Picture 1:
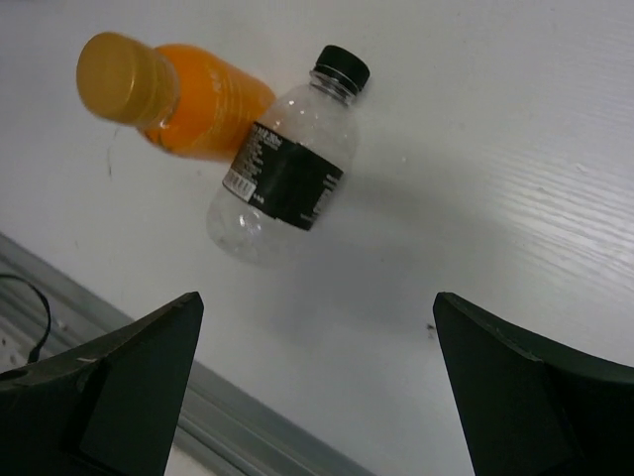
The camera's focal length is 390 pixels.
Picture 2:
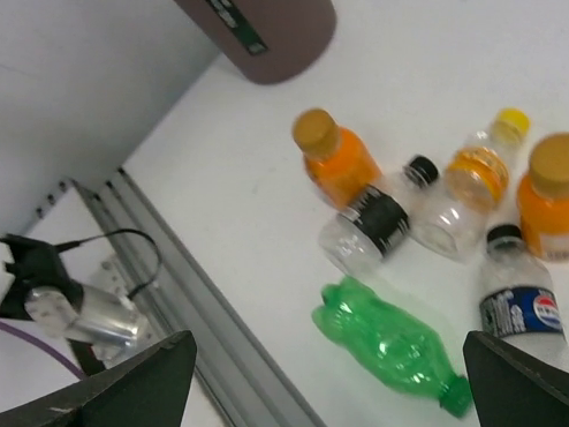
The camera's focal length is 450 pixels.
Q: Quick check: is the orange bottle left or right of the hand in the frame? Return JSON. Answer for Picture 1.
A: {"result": "left"}
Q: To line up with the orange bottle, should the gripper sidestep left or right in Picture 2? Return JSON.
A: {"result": "right"}
